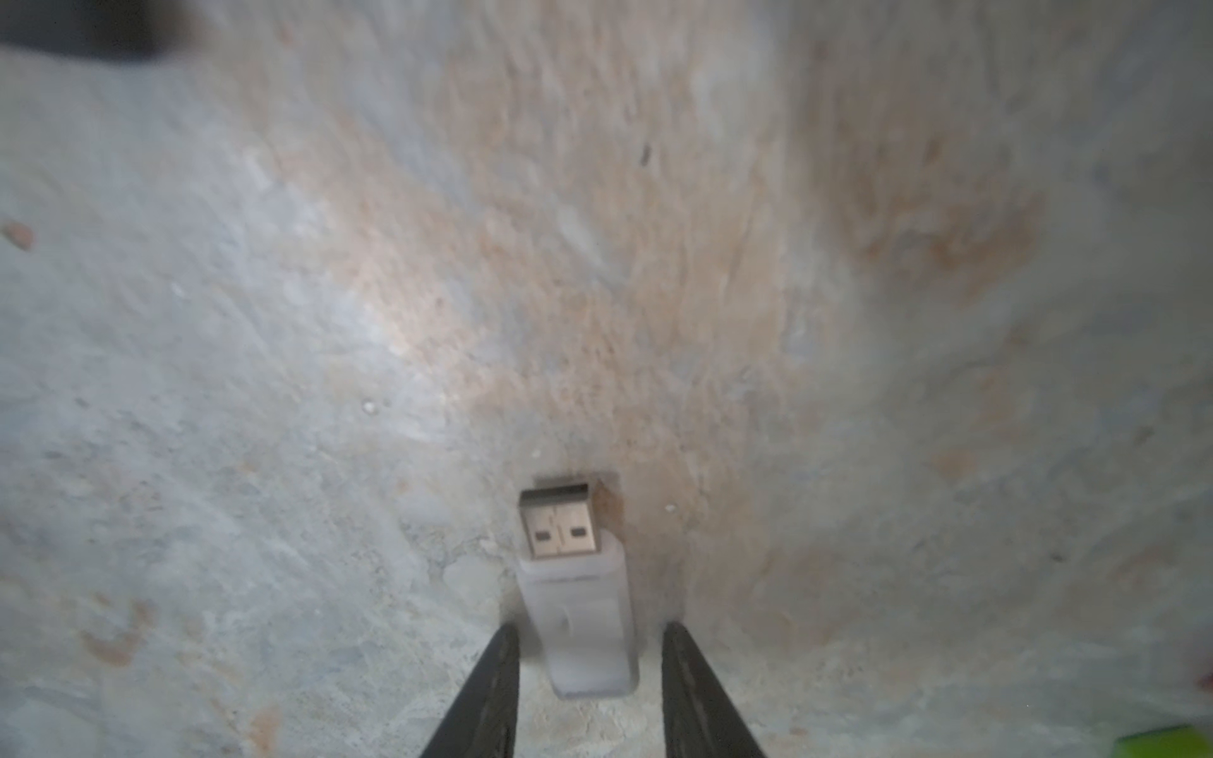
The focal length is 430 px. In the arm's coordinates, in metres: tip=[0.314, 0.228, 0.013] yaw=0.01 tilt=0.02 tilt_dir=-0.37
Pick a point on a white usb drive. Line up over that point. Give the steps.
White usb drive: at (578, 611)
Where the gripper would land: (591, 643)
Gap right in the picture ~ -0.003 m
Gap up in the picture ~ 0.013 m
Picture right, in the arm's axes = (cos(yaw), sin(yaw)) = (cos(0.01), sin(0.01)) = (1.000, 0.010)
Picture up, in the arm's axes = (-sin(yaw), cos(yaw)) = (-0.010, 1.000)
Move = gap right * picture right + gap up * picture up = -0.003 * (1.000, 0.010) + 0.013 * (-0.010, 1.000) = (-0.003, 0.013) m
Target = tip + move = (0.314, 0.228) + (-0.003, 0.013) = (0.311, 0.241) m
Length of the move = sqrt((-0.003)**2 + 0.013**2) = 0.013 m
Lined up before the move (within 0.02 m)? 0.013 < 0.02, so yes
